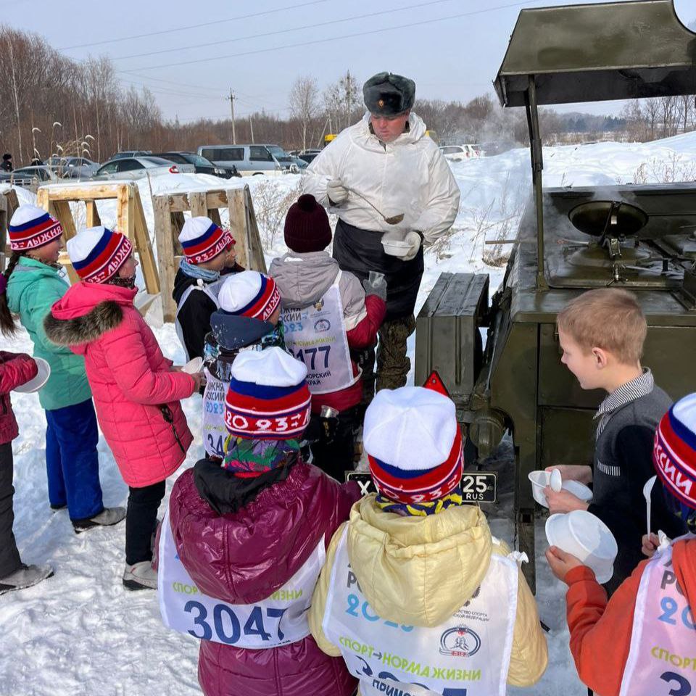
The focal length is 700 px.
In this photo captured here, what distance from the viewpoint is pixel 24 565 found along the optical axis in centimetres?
338

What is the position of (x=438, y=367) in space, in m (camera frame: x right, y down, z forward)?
(0.43, 0.09, 3.28)

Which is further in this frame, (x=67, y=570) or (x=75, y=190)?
(x=75, y=190)

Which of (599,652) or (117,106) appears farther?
(117,106)

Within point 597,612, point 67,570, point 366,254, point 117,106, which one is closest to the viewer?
point 597,612

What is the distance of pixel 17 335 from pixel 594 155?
39.7 ft

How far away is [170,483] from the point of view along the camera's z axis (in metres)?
4.35

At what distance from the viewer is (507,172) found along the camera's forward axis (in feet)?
43.4

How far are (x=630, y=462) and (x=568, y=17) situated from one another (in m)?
1.90

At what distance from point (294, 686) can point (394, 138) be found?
3.04 metres

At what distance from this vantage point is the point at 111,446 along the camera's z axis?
3.26 metres

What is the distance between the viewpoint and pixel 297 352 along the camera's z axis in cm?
333

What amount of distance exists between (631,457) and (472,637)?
73 cm

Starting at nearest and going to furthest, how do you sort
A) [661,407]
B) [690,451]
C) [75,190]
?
[690,451]
[661,407]
[75,190]

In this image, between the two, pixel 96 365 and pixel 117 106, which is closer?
pixel 96 365

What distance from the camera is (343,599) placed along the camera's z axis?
1.74 meters

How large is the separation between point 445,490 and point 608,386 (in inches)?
31.6

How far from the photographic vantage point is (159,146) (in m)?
39.0

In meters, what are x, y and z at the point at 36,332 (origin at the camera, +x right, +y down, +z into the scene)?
(-1.61, -0.08, 3.62)

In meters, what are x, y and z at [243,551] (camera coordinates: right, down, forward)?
(-0.26, 0.51, 1.75)

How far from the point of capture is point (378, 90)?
3.84m

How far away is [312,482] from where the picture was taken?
1.91 metres

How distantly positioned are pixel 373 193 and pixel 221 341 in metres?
1.81
